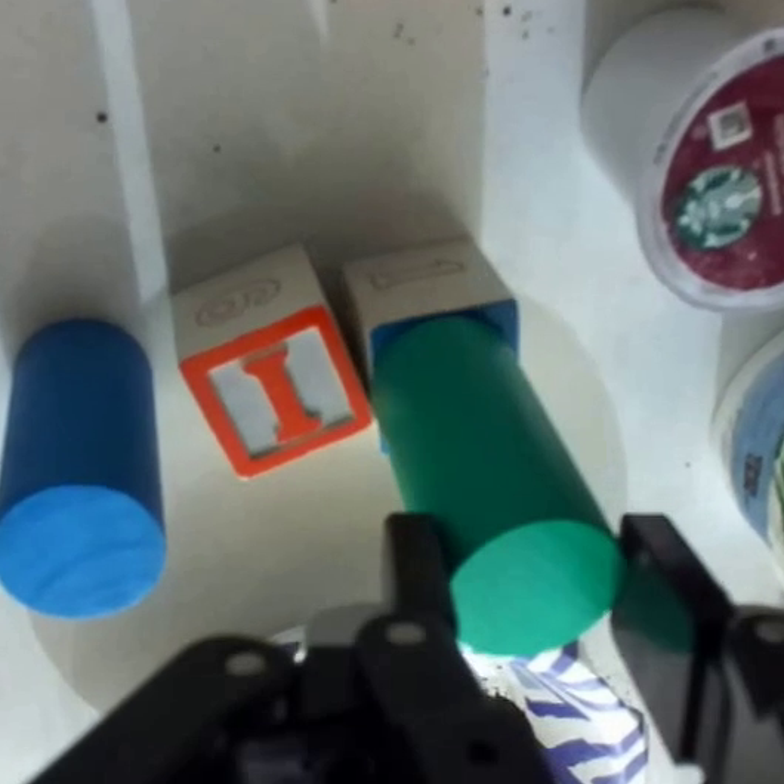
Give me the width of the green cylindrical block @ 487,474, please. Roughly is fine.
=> roughly 24 mm
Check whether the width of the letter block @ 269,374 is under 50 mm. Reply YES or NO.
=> YES
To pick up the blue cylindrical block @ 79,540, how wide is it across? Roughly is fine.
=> Around 26 mm across.
